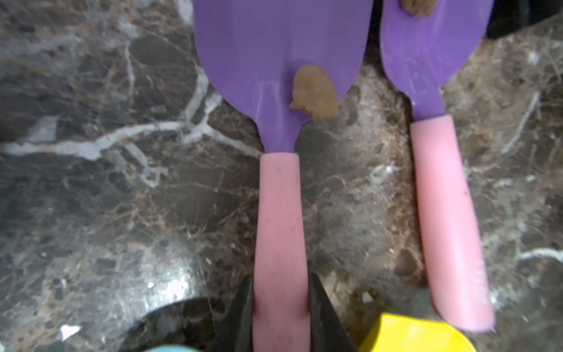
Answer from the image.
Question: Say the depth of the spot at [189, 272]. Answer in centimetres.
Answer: 9.6cm

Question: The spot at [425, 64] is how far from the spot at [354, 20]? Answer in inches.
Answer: 1.7in

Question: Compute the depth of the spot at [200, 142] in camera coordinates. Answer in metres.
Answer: 0.091m

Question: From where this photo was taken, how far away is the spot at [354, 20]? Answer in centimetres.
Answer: 8.6cm

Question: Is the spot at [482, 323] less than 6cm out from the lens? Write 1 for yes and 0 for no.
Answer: 0

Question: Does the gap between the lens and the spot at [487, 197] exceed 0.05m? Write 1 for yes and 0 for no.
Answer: 1

